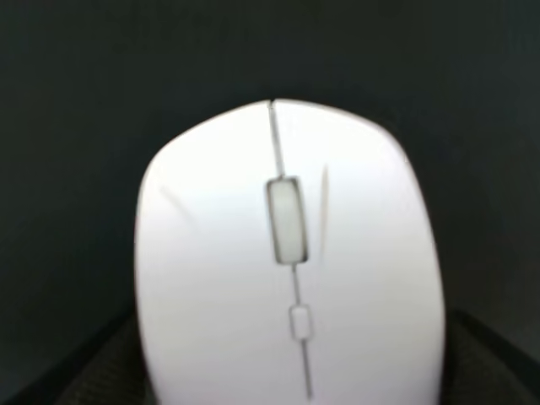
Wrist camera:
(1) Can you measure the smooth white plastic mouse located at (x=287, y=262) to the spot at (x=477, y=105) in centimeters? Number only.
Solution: 6.6
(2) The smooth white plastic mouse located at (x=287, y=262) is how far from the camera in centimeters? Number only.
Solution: 9.1
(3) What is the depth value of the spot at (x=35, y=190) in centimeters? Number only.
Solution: 11.7
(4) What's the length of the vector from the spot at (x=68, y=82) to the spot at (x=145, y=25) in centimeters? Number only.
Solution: 2.1
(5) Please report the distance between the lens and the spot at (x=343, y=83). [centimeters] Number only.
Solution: 11.9
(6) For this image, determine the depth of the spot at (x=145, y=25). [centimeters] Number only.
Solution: 11.1
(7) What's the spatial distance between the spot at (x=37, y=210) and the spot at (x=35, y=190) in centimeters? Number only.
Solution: 0.5
